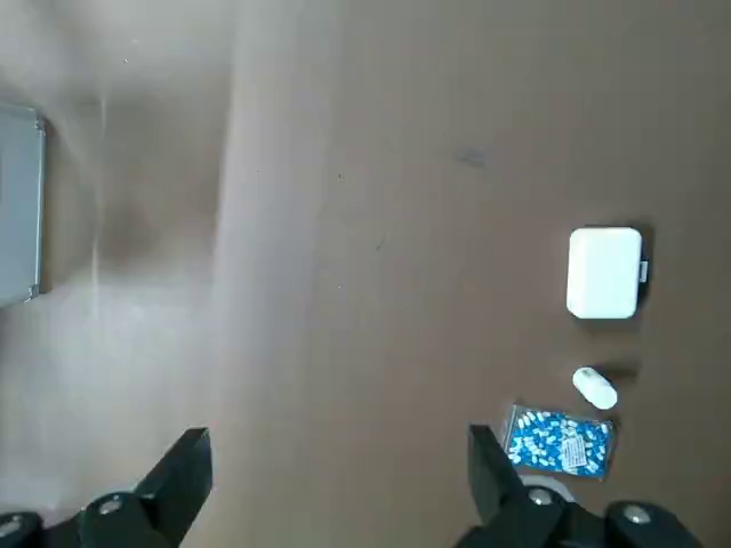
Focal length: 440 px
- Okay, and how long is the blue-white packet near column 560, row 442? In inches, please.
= 5.6
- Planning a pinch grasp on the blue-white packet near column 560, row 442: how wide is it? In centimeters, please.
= 8.5
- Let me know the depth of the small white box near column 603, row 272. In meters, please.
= 0.517
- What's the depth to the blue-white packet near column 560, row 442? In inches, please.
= 22.8
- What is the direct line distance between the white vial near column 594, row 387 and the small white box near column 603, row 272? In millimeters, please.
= 140
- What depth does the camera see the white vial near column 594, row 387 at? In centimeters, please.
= 53.2
